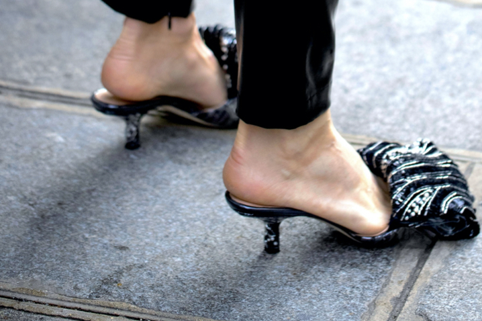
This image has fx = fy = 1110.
Q1. Which is nearer in depth, point (97, 15) or the kitten heel at (272, 234)?
A: point (97, 15)
B: the kitten heel at (272, 234)
A1. B: the kitten heel at (272, 234)

Q2. Which is nearer in depth, the black mule at (411, 197) or point (45, 92)?
A: point (45, 92)
B: the black mule at (411, 197)
A2. B: the black mule at (411, 197)

Q3. Is point (50, 152) less than 50 centimeters out from the lens?
A: No
B: Yes
A3. A: No

Q4. what is distance of point (335, 217) to the camera
A: 192 centimeters
B: 108 centimeters
A4. B: 108 centimeters

Q5. What distance is there between point (335, 217) and the black mule at (411, 197)?
A: 14 centimeters
B: 24 centimeters
C: 42 centimeters
D: 8 centimeters
A5. D: 8 centimeters

